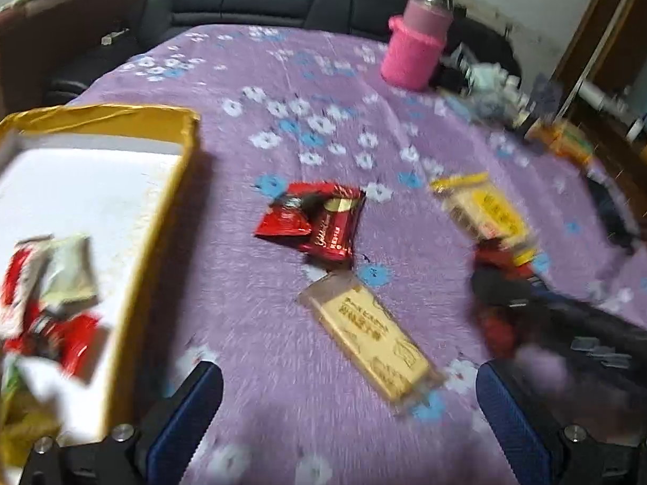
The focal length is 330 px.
If pixel size alone were used to judge real size, would that method underestimate or overestimate the knitted sleeve at (416,43) relative to the tan biscuit packet at (374,340)? -> Underestimate.
If I poke the left side of the yellow cracker pack at (491,218), as seen in the image, does it move closer to the tan biscuit packet at (374,340)? -> No.
If you traced a finger across the picture starting from its left side, would it hit the yellow cracker pack at (491,218) after the tan biscuit packet at (374,340)? -> Yes.
Would nudging the camera rightward bring the yellow box at (162,202) closer to the middle of the view? -> No.
